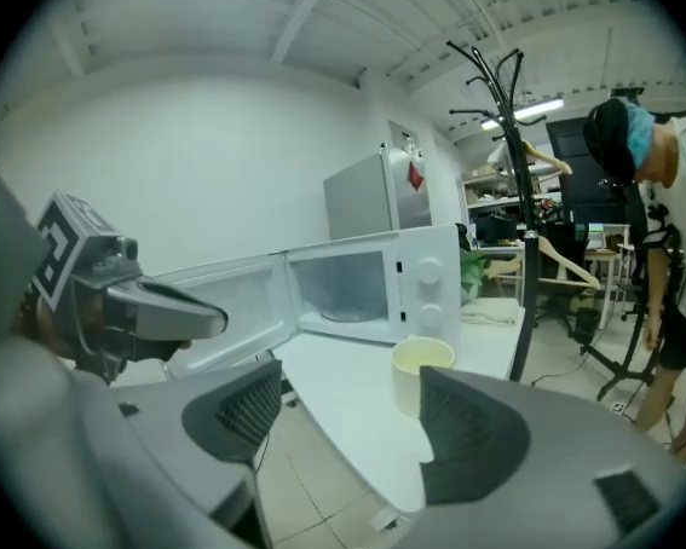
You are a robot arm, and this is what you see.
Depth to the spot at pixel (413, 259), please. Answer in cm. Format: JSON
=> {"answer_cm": 29.0}
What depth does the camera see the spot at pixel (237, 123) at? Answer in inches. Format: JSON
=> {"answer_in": 35.7}
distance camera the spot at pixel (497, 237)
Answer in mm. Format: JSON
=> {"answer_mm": 2179}
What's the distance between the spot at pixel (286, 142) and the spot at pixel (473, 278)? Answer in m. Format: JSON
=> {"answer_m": 1.390}
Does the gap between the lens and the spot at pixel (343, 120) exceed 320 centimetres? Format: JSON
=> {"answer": false}
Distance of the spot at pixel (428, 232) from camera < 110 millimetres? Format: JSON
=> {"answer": false}
